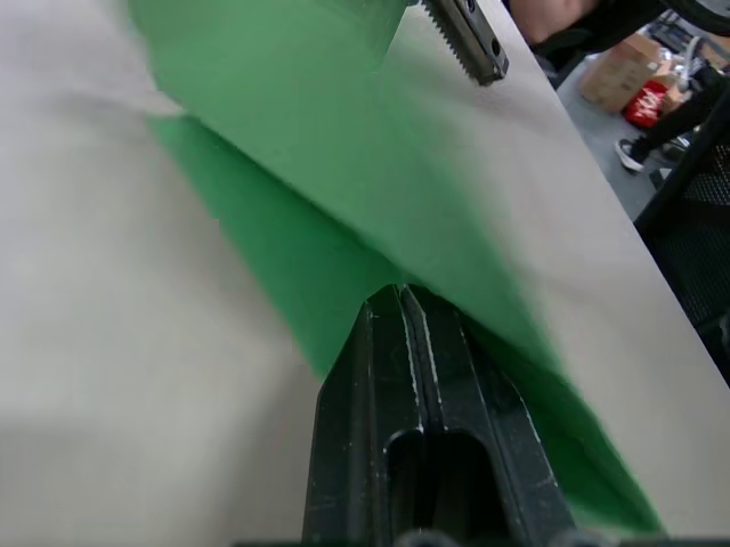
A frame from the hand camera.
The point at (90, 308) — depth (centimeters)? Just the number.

9

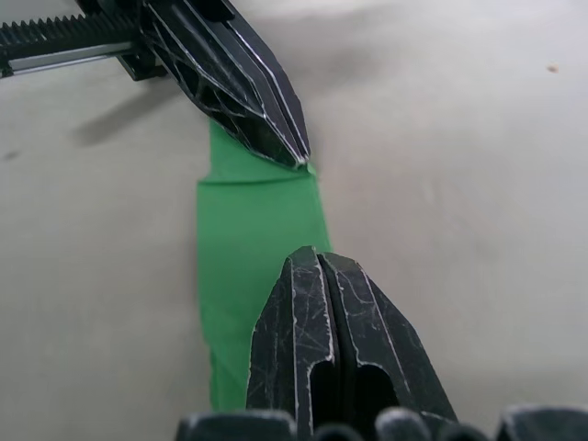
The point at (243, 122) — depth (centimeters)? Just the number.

12

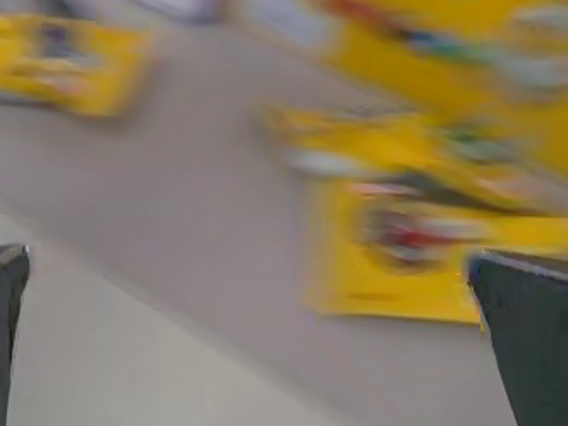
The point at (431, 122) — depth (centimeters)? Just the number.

33

